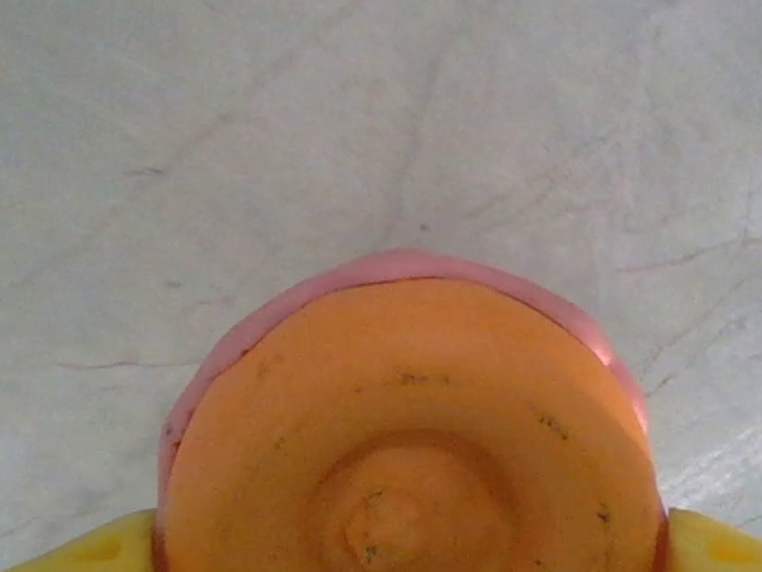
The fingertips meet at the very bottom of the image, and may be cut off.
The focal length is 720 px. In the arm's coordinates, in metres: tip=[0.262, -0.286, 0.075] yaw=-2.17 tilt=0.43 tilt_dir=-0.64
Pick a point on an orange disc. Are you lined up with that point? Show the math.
Orange disc: pixel (413, 499)
Where the gripper would land: (415, 562)
Gap right in the image ≈ 0.000 m
Gap up in the image ≈ 0.012 m
Image right, in the arm's axes = (cos(yaw), sin(yaw)) = (cos(-2.17), sin(-2.17)) = (-0.564, -0.826)
Image up, in the arm's axes = (-sin(yaw), cos(yaw)) = (0.826, -0.564)
Move = gap right × image right + gap up × image up = 0.000 × (-0.564, -0.826) + 0.012 × (0.826, -0.564) = (0.010, -0.007) m
Goal = tip + move = (0.262, -0.286) + (0.010, -0.007) = (0.272, -0.293) m
Length of the move = √(0.010² + (-0.007)²) = 0.012 m
Lined up (within 0.02 m)? 0.012 < 0.02, so yes
